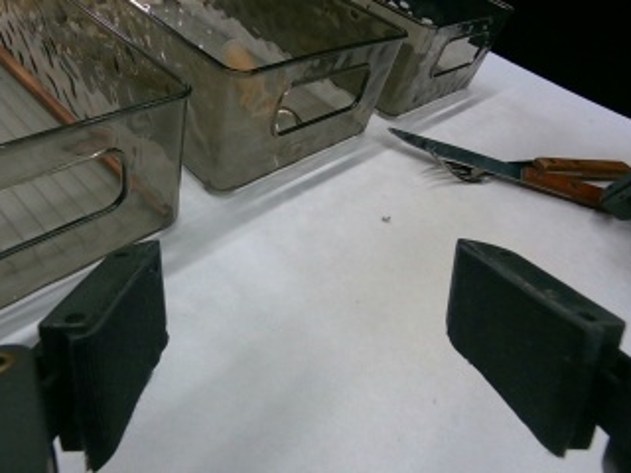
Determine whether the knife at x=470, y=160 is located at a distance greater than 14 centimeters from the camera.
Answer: Yep.
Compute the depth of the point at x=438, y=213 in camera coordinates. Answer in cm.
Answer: I'd say 28.9 centimeters.
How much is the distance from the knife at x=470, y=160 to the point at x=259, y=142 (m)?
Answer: About 0.177 meters.
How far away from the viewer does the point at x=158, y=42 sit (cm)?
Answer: Maybe 21.3 centimeters.
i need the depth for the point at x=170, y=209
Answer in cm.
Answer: I'd say 20.9 centimeters.
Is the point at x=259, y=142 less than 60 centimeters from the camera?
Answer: Yep.
